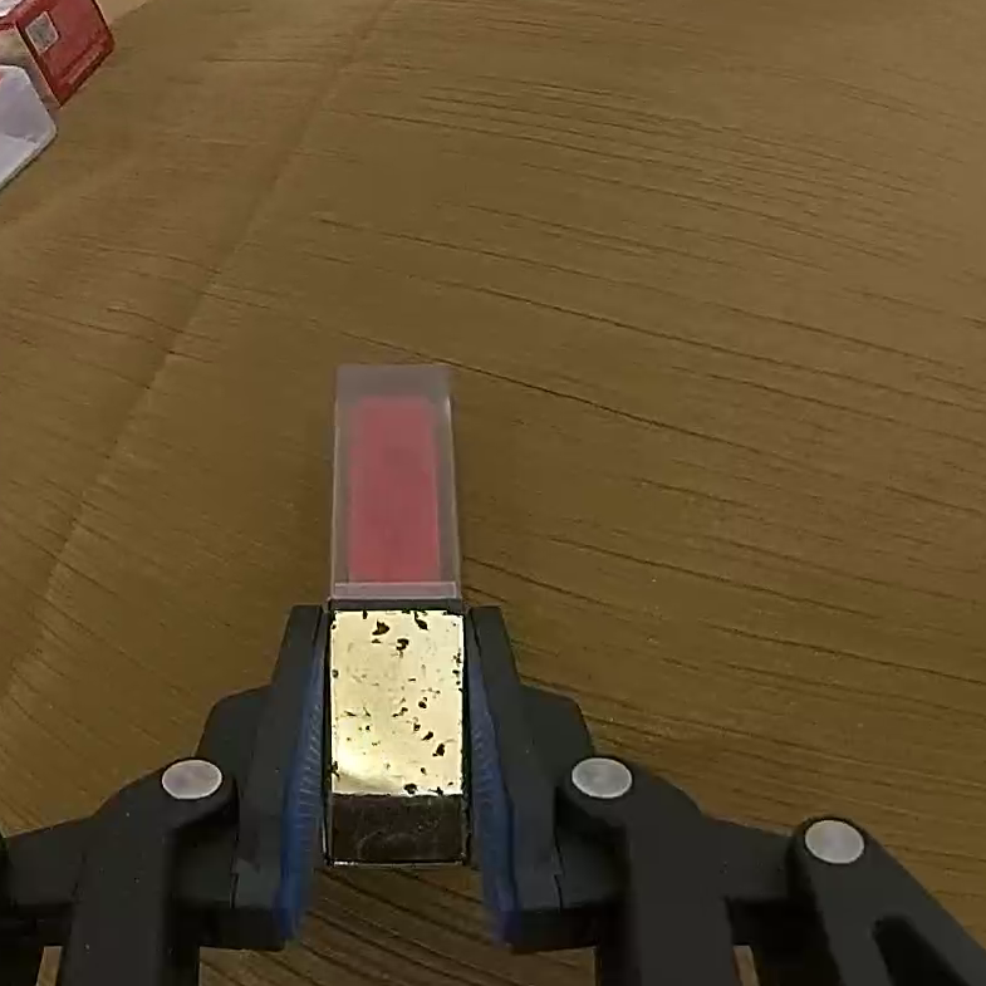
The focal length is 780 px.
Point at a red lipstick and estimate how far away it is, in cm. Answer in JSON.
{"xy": [395, 479], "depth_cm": 11.8}
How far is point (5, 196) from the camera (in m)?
0.231
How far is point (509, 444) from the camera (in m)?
0.136
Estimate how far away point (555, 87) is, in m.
0.186
